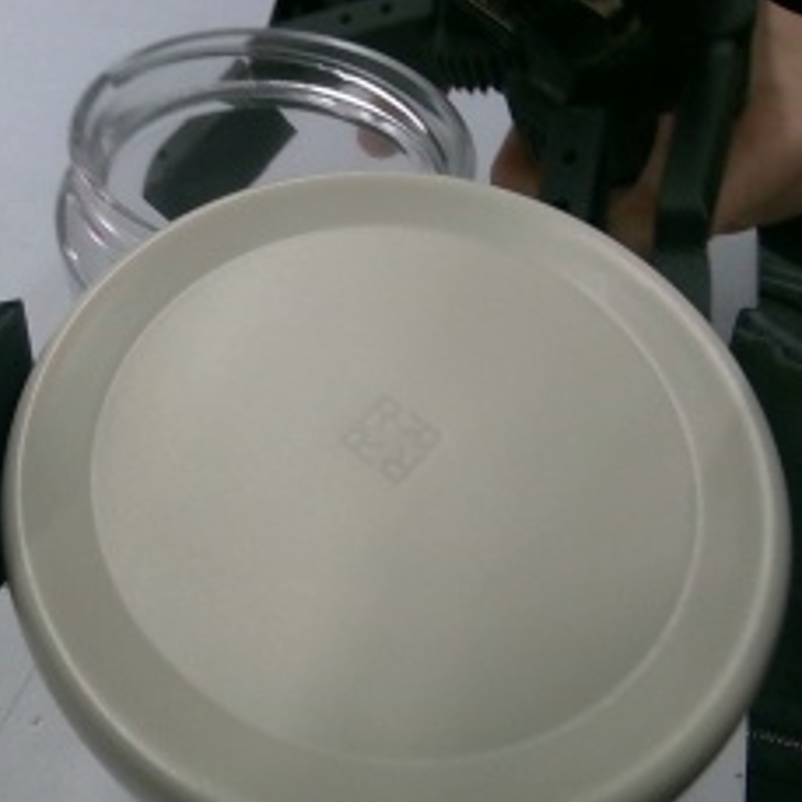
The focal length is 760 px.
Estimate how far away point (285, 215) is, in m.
0.092
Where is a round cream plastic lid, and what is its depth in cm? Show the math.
Position in the image: (393, 502)
Endpoints: (5, 502), (786, 502)
Apparent size = 786 − 5 = 781 px
Physical size ≈ 7.9 cm
Distance from the camera = focal length × physical size ÷ apparent size = 760 × 7.9 ÷ 781 = 7.7 cm
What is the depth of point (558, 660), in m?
0.071
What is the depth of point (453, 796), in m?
0.064
